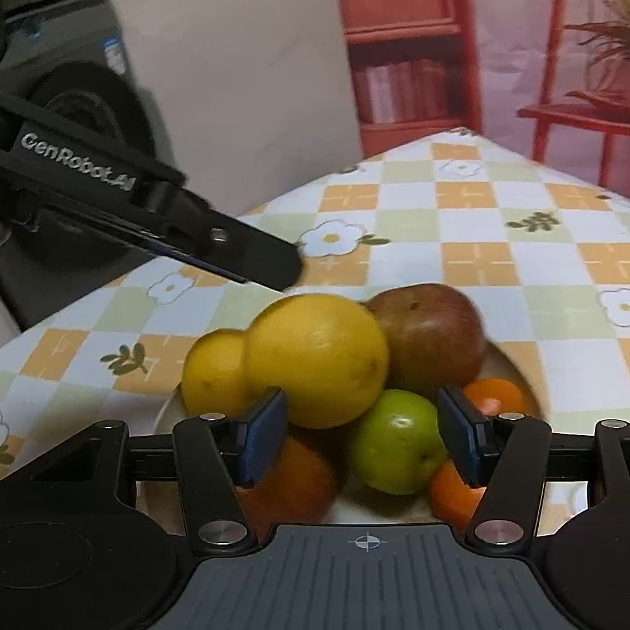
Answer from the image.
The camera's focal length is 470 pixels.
A guess about which side of the orange fruit at (493, 397) the yellow lemon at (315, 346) is on turned out incorrect. Which side was guessed, right or left?
Answer:
right
If you widened the canvas to add room next to the yellow lemon on the side away from the orange fruit at (493, 397), which edge would you extend, right or left?
Answer:
left
